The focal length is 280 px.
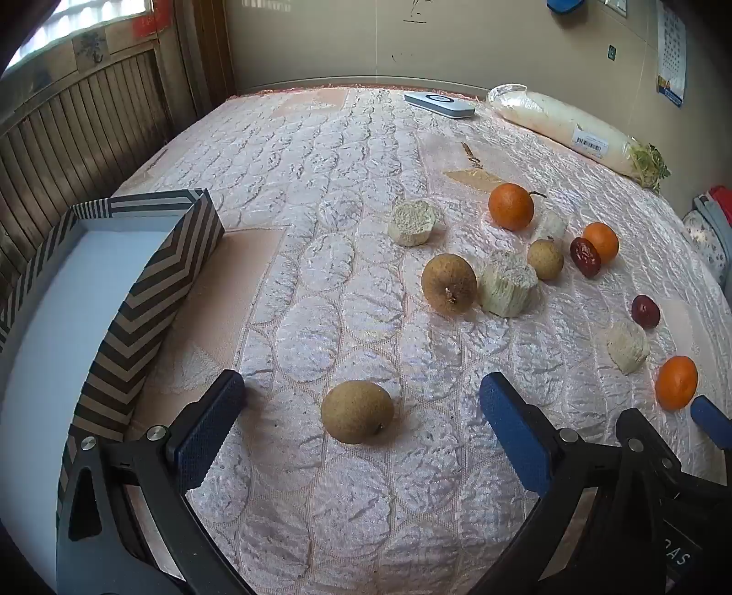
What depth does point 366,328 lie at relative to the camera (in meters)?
0.129

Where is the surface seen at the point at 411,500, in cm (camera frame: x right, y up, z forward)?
(1.9, -7.5, 8.4)

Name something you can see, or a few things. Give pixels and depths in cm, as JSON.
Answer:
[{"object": "bed", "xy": [320, 192], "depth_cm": 19.2}, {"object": "striped box", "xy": [151, 293], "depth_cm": 10.9}, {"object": "brown fruit", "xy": [357, 412], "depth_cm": 8.7}]

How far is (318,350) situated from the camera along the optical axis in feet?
0.401

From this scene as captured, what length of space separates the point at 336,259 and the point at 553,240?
13.1cm

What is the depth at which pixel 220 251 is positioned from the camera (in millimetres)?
160

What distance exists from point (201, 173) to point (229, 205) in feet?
0.298

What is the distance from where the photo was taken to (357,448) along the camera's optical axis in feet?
0.320

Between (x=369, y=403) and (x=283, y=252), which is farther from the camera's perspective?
(x=283, y=252)

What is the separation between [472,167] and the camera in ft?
0.730

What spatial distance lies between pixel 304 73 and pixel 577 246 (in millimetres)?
715

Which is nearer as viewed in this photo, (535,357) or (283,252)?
(535,357)

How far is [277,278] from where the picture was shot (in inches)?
5.72

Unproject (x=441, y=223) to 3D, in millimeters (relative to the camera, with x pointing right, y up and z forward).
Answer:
(51, 49, 174)

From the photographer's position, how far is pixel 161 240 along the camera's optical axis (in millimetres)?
167

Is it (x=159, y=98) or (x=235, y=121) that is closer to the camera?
(x=235, y=121)

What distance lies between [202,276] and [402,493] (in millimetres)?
152

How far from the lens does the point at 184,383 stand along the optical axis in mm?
110
